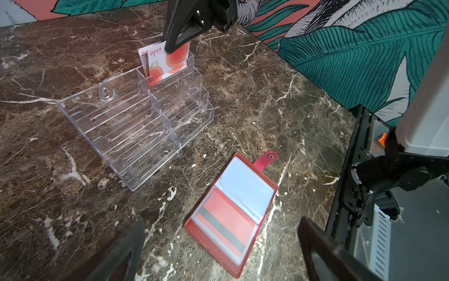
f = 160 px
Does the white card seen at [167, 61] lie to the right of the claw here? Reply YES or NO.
NO
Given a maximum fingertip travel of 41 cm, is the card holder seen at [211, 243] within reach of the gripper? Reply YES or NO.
YES
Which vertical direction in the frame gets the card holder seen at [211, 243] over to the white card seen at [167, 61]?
up
